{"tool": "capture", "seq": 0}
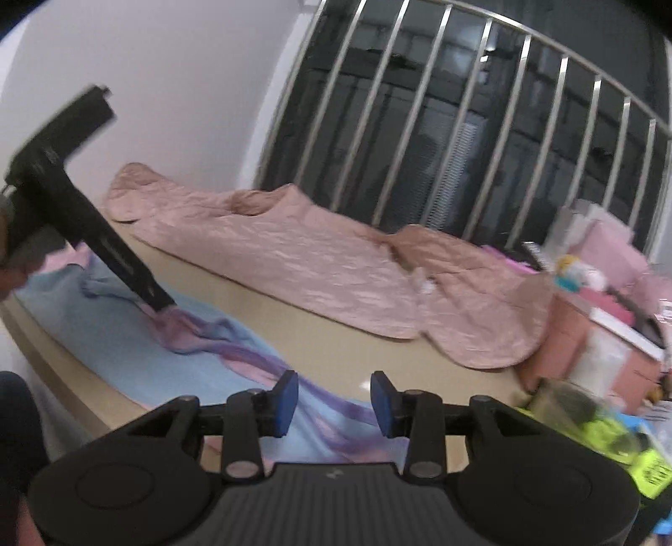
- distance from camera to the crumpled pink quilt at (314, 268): 536 mm
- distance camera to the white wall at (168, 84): 536 mm
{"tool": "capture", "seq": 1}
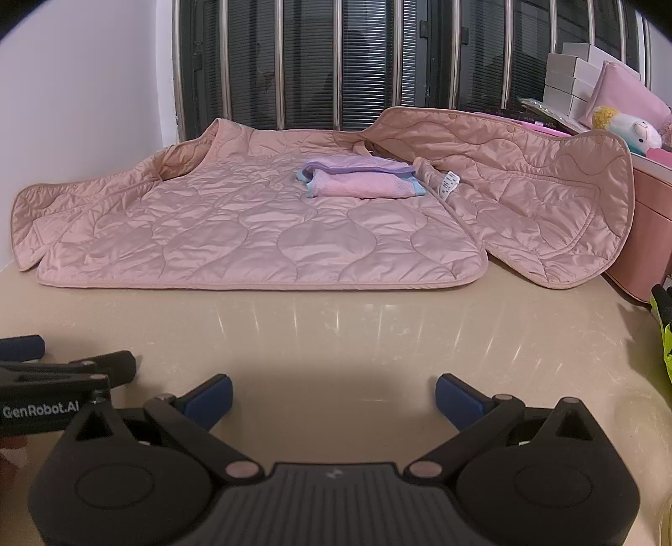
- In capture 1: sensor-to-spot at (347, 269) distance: 239 mm
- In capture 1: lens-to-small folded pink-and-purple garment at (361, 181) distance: 361 mm
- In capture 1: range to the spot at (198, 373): 165 mm
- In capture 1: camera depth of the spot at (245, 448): 131 mm
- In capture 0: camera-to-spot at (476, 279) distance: 625 mm
